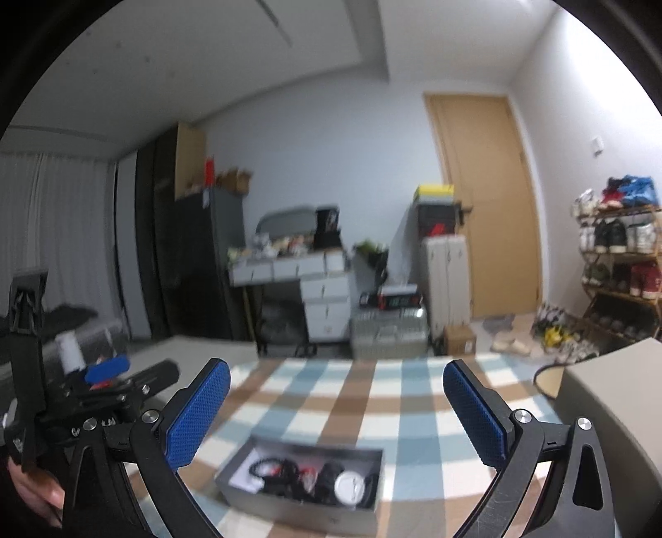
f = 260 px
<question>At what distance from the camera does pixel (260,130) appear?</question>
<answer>It's roughly 216.0 cm from the lens.</answer>
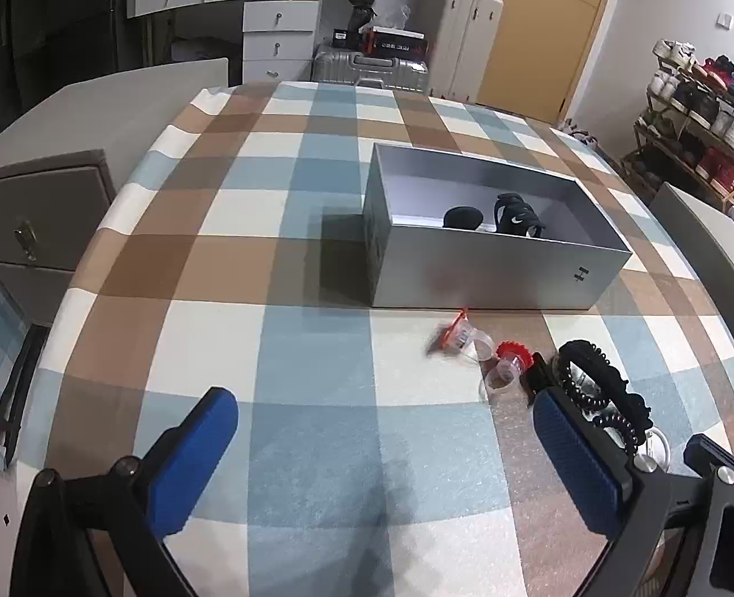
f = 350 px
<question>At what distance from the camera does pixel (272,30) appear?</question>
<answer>It's roughly 117.6 cm from the lens.</answer>
